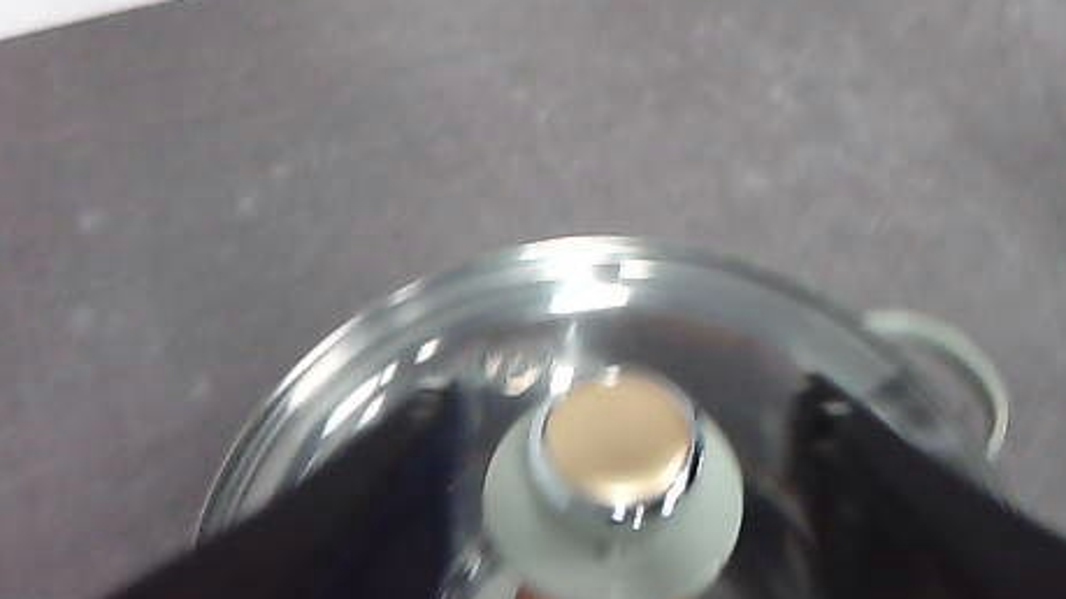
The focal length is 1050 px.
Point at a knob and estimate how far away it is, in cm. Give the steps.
Pixel: (611, 463)
Opposite edges: (493, 456), (706, 584)
Size in the image = √((706 − 493)² + (584 − 456)²) = 249 px
Physical size ≈ 7.0 cm
Depth = focal length × physical size ÷ size in the image = 1050 × 7.0 ÷ 249 = 29.5 cm
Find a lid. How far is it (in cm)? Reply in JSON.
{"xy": [567, 293], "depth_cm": 39.5}
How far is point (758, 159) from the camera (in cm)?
62.7
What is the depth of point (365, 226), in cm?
57.6
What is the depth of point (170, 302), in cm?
53.7
